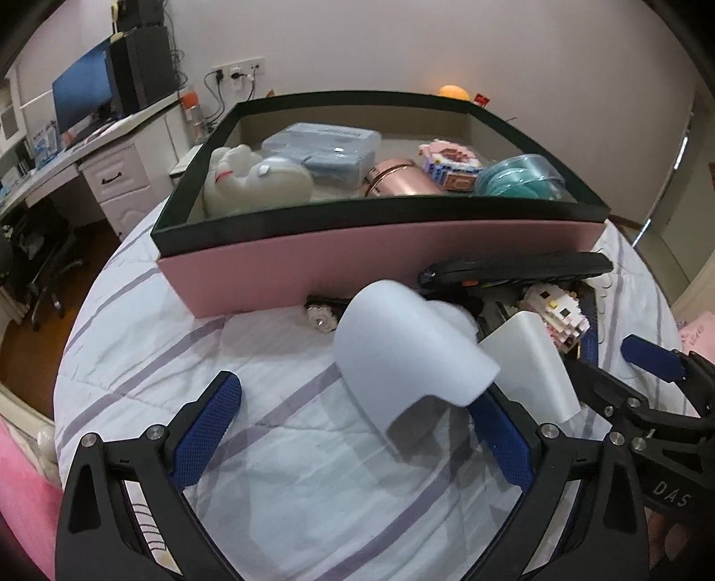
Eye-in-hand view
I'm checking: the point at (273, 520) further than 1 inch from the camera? Yes.
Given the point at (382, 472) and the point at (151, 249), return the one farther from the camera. The point at (151, 249).
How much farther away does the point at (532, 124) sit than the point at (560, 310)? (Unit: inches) 38.2 inches.
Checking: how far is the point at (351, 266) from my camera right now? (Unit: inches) 4.8 inches.
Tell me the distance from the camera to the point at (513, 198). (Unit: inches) 4.3 inches.
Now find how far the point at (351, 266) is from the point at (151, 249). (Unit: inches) 6.1 inches.
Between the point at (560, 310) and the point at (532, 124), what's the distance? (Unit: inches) 64.9 inches.
